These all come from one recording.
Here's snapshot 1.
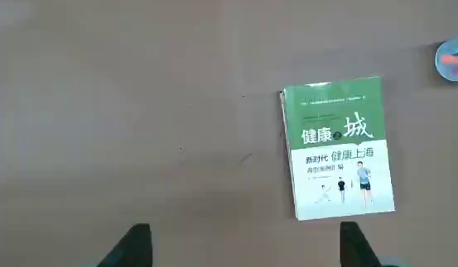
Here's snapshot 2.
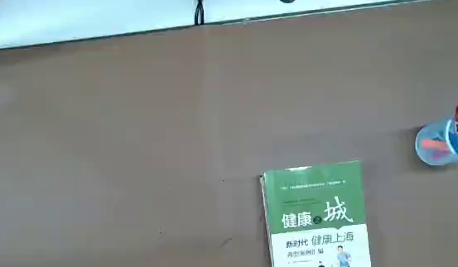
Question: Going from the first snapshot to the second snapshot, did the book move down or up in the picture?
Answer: Down.

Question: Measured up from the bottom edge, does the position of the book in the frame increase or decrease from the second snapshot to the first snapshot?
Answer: Increase.

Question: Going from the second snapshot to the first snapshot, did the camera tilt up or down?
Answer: Down.

